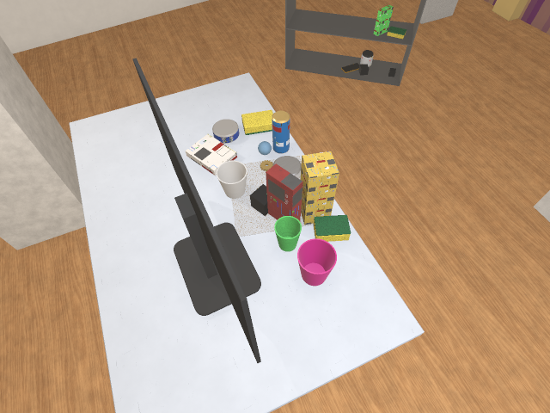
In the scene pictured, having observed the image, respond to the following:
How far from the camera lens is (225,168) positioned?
1.01 meters

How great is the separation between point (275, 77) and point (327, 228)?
2.02 meters

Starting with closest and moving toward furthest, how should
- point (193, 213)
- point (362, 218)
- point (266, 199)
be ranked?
point (193, 213) → point (266, 199) → point (362, 218)

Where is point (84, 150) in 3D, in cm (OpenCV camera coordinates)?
(-61.8, -18.3, 115.2)

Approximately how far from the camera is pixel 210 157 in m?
1.09

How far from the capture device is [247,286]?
2.830 feet

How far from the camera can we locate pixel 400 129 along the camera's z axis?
2.31 m

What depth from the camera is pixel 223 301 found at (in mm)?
843

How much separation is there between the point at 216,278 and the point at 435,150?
1.82m

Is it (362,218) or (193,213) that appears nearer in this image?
(193,213)

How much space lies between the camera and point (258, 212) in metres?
1.00

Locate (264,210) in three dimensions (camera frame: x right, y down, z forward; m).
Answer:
(-0.029, 0.011, 0.966)

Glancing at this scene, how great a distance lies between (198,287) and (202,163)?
39.6 cm

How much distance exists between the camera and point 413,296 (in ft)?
5.46

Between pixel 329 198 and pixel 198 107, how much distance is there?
2.123ft

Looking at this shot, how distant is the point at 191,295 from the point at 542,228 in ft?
6.24

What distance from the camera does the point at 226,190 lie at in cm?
99.3

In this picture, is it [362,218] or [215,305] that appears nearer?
[215,305]

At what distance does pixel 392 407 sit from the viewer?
1.41 meters

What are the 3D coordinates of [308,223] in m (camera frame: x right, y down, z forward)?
(0.093, 0.046, 0.968)

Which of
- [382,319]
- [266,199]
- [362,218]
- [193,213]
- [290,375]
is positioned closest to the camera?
[193,213]

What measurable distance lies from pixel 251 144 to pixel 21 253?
1.48 metres

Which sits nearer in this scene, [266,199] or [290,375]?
[290,375]
